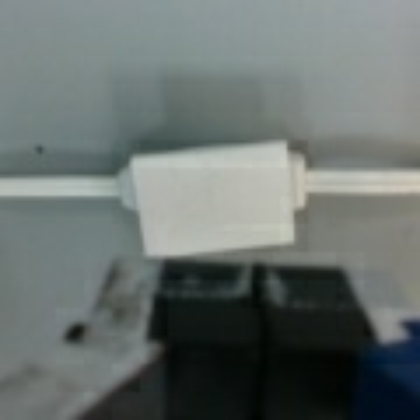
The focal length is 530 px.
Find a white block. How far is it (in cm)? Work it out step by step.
Pixel: (229, 197)
Opposite edges: (138, 207), (291, 191)
Size in pixels = √((291 - 138)² + (207 - 191)²) = 154 px
Actual size ≈ 4.3 cm
Distance = focal length × actual size / size in pixels = 530 × 4.3 / 154 = 14.8 cm
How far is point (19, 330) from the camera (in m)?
0.206
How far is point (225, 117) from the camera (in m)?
0.165
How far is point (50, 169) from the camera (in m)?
0.178
